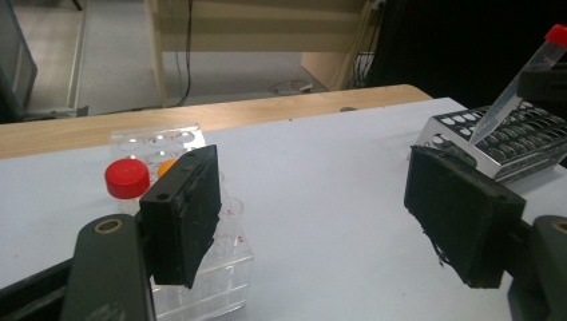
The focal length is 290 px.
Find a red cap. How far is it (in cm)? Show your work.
Location: (126, 175)
Edges: (127, 159), (127, 198)
Apparent span = 198 − 159 = 39 px
Physical span ≈ 2.1 cm
Distance from the camera = focal length × physical span ÷ apparent span = 290 × 2.1 ÷ 39 = 15.6 cm
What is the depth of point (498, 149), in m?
0.345
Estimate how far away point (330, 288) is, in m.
0.255
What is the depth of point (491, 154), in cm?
33.3
